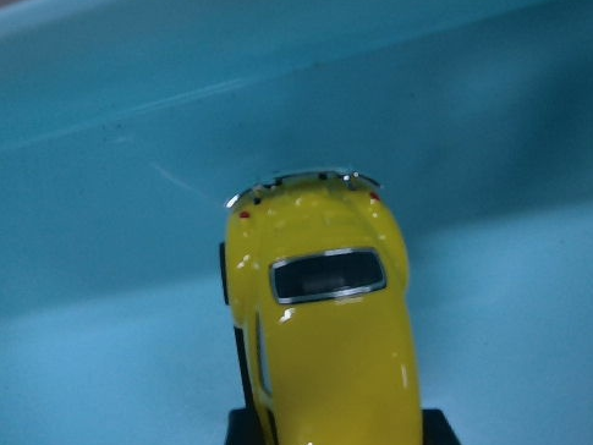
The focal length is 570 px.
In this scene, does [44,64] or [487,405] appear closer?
[44,64]

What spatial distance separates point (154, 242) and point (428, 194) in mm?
94

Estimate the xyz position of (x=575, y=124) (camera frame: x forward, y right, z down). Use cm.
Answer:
(16.8, 8.2, -2.9)

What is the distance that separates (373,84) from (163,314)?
0.11m

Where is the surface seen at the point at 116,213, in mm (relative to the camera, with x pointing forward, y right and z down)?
(198, -62, -3)

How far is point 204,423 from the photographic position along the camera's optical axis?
0.684 feet

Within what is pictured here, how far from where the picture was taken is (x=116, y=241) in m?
0.20

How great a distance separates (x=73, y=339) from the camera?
0.21 meters

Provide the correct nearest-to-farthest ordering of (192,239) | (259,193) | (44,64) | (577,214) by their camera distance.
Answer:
(44,64) → (259,193) → (577,214) → (192,239)

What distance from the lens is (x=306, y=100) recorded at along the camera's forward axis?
0.18m

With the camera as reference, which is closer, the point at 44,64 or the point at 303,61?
the point at 44,64

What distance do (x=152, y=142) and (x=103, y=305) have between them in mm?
63

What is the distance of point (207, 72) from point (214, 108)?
2.1 centimetres

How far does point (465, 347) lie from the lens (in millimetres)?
188

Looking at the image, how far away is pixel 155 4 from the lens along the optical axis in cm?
9.3

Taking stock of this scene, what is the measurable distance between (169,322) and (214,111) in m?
0.08

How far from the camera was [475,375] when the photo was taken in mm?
189

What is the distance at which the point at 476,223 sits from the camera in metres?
0.18

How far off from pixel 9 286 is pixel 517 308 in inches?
7.10

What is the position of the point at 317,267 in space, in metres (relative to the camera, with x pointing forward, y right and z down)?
(0.129, 0.005, 0.010)

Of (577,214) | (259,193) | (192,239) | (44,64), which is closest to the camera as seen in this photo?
(44,64)

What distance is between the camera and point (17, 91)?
0.419 feet
